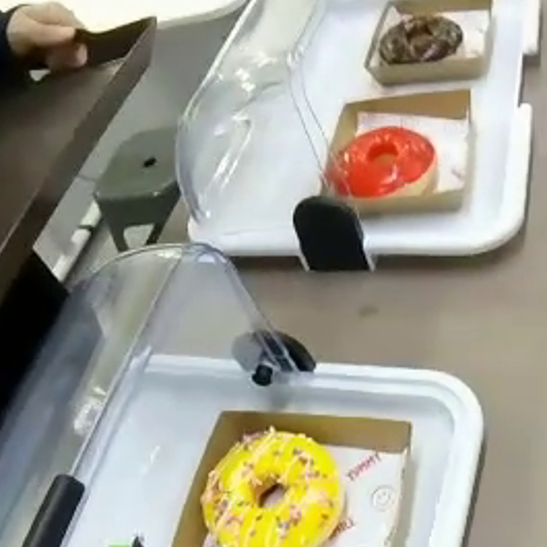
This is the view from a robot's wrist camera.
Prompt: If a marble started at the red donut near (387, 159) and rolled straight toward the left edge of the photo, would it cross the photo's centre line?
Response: yes

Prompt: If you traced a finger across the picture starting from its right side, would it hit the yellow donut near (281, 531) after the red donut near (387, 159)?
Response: yes

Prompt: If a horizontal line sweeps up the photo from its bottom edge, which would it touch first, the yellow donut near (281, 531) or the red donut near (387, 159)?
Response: the yellow donut

